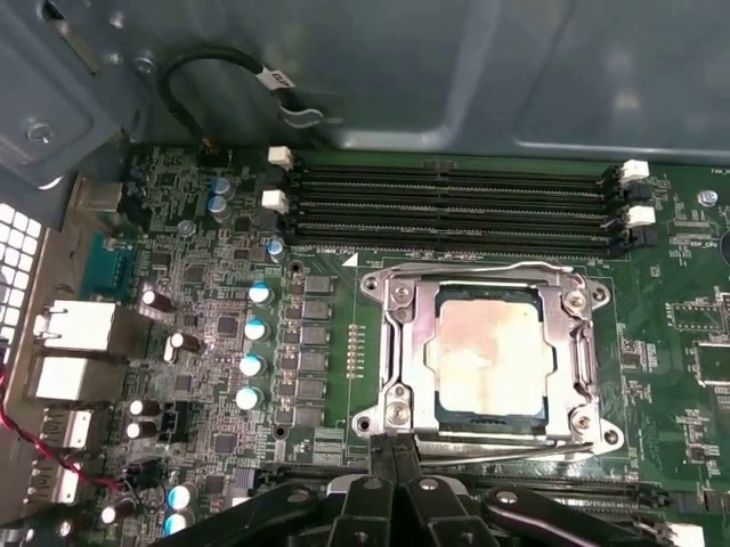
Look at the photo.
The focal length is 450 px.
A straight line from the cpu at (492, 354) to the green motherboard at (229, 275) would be 111mm long.
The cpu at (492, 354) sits 172mm from the camera.
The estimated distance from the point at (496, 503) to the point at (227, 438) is 109mm.
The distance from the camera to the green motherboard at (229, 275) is 191mm.
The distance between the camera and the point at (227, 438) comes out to 173mm.
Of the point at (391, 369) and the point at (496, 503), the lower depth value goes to the point at (496, 503).
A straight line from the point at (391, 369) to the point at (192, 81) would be 132mm long.
